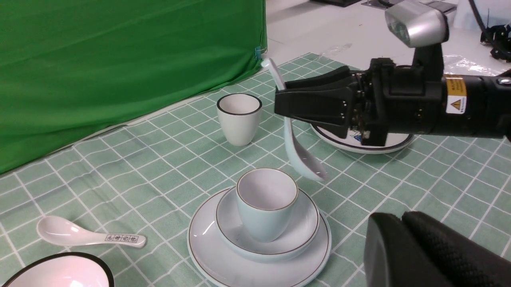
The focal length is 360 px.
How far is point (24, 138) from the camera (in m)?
0.578
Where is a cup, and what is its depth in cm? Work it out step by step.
Pixel: (266, 188)
Endpoints: (267, 168), (267, 242)
Span in the image = 242 − 168 = 74 px
Physical span ≈ 9.1 cm
Depth = focal length × physical span ÷ span in the image = 360 × 9.1 ÷ 74 = 44.3 cm
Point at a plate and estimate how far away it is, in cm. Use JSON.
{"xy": [229, 270], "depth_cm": 42.1}
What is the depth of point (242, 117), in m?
0.582
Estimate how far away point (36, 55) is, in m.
0.546
